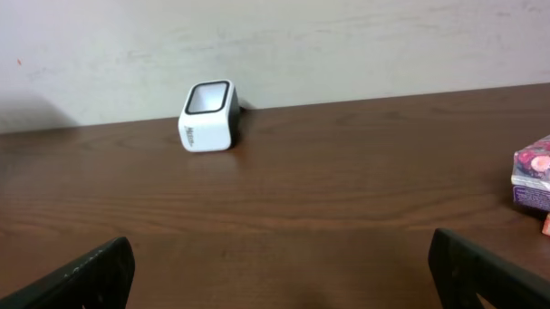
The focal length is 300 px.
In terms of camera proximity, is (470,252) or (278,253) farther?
(278,253)

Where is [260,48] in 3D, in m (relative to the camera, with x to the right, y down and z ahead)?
(-0.027, -0.195, 0.540)

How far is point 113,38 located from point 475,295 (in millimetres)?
665

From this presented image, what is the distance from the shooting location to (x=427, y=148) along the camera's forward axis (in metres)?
0.41

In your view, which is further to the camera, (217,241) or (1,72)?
(1,72)

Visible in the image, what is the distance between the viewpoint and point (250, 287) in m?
0.27

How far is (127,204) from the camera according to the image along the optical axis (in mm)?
411

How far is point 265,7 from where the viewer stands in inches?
19.73

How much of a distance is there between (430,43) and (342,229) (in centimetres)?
38.2

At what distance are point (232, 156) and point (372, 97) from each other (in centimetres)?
29.5

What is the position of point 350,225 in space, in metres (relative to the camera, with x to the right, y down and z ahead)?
(0.081, 0.077, 0.318)

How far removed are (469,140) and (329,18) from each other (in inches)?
11.51

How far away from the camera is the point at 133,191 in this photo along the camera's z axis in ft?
1.43

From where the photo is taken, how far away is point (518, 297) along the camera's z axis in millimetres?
62

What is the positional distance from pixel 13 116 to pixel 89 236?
554mm

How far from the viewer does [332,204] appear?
35.0 centimetres

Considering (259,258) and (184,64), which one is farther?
(184,64)

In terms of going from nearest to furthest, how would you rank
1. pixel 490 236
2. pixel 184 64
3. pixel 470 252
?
pixel 470 252 → pixel 490 236 → pixel 184 64

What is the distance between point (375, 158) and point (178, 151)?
12.94 inches

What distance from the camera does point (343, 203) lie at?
1.139 feet

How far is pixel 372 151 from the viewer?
1.398 ft

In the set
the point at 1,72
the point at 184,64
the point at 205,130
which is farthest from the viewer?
the point at 1,72

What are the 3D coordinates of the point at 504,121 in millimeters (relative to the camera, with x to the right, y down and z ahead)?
(344, -49, 435)
